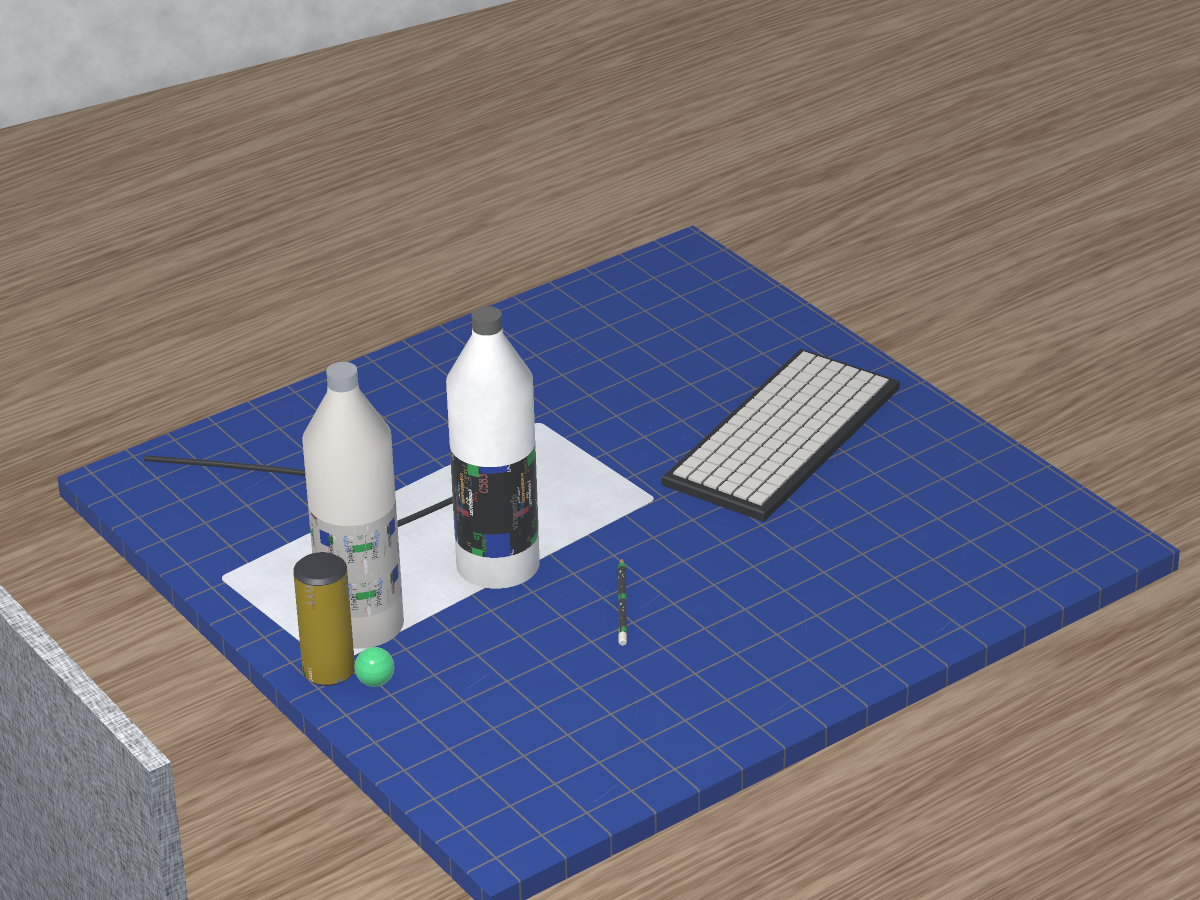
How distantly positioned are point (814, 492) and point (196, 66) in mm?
2540

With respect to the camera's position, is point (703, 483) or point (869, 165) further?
point (869, 165)

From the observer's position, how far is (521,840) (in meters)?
3.008

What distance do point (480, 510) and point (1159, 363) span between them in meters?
1.909

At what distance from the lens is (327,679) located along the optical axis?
3.193 metres

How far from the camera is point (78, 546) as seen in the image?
4563 mm

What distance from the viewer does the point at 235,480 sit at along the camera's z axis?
3500 millimetres

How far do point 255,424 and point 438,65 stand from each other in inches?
88.76

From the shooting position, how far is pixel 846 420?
3.544 metres

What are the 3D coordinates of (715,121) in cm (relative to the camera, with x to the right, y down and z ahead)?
(20.1, -57.2, 555.3)

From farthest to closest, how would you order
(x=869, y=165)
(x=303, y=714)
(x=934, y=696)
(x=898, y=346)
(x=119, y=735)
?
(x=869, y=165)
(x=898, y=346)
(x=934, y=696)
(x=303, y=714)
(x=119, y=735)

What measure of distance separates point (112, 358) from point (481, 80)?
104.6 cm

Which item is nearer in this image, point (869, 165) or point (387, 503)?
point (387, 503)

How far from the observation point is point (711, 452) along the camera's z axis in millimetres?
3498

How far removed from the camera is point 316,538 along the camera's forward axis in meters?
3.194

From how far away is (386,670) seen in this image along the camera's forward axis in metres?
3.181

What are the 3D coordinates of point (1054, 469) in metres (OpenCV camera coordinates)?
(0.497, 0.021, 3.488)
